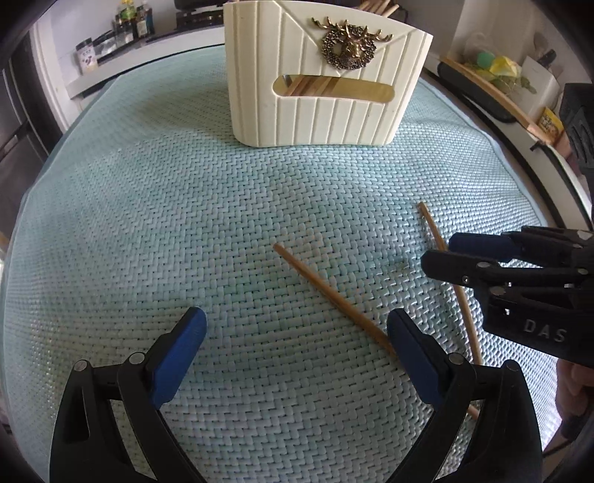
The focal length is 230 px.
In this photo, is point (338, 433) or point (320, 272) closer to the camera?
point (338, 433)

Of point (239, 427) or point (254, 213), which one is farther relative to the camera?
point (254, 213)

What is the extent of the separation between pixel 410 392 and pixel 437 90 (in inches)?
22.73

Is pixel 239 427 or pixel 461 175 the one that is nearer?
pixel 239 427

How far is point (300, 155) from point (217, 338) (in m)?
0.152

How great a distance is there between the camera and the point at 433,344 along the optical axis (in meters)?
0.075

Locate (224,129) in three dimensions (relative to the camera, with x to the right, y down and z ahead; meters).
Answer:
(-0.071, -0.116, 0.199)

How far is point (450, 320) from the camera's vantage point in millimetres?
123

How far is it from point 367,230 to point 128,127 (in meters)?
0.303

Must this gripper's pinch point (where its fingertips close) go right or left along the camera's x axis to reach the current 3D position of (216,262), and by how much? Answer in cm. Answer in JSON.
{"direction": "left", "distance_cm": 4.7}

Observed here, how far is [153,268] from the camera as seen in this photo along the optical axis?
0.128m

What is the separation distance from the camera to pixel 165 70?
12.32 inches

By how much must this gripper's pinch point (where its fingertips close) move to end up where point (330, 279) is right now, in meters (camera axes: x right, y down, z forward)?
(0.021, -0.015, 0.002)

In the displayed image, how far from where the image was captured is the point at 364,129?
180 mm

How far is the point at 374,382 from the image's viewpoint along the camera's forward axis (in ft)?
0.341

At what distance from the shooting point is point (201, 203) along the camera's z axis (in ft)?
0.506

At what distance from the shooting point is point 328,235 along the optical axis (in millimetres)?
147

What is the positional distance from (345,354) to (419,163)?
19.4 centimetres

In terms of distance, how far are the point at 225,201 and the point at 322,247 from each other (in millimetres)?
74

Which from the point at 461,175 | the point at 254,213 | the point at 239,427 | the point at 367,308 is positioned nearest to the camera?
the point at 239,427

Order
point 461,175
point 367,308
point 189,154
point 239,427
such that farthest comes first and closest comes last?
point 461,175
point 189,154
point 367,308
point 239,427

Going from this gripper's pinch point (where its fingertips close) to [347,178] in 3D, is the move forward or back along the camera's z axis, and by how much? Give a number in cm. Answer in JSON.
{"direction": "forward", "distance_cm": 4.4}

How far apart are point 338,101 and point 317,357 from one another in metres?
0.179

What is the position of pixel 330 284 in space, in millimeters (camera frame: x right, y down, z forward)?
(20, 22, 131)

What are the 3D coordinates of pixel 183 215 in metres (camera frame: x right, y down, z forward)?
(-0.079, -0.022, 0.148)

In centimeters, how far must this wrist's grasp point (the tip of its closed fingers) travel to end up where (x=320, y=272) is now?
2.5

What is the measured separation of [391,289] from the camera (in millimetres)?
131
